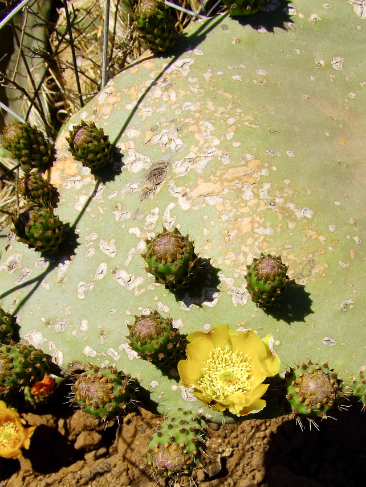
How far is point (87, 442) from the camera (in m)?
0.709
